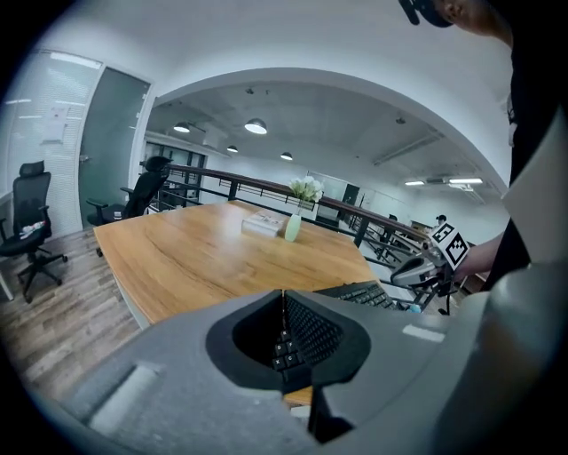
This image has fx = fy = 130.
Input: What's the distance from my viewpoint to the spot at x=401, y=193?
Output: 534.3 cm
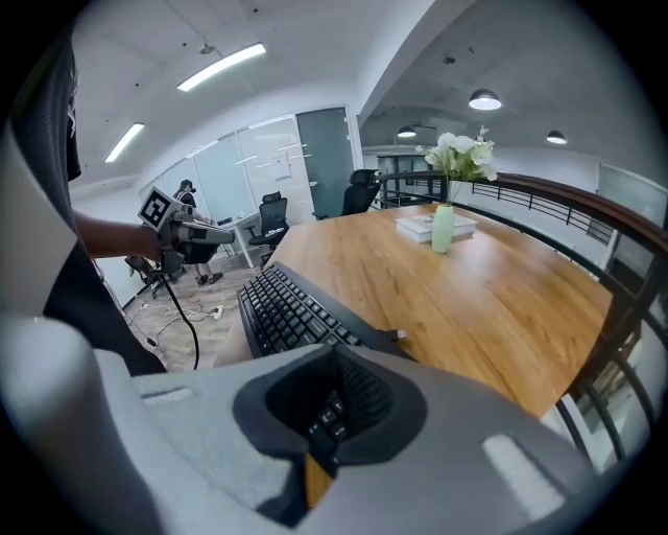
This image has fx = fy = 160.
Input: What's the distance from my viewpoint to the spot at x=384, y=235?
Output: 55.3 cm
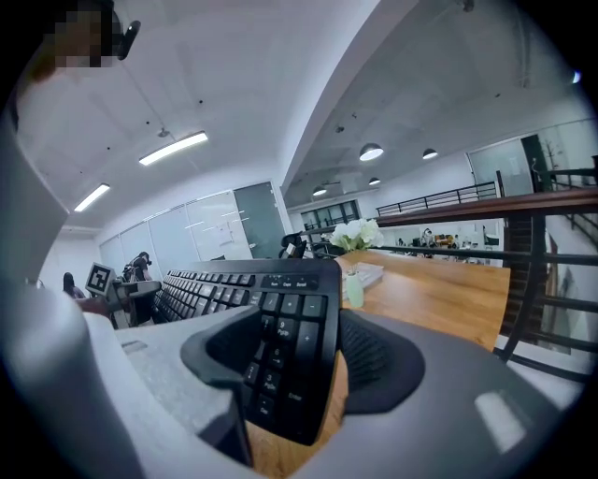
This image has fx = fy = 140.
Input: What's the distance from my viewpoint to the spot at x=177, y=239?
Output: 253.3 cm
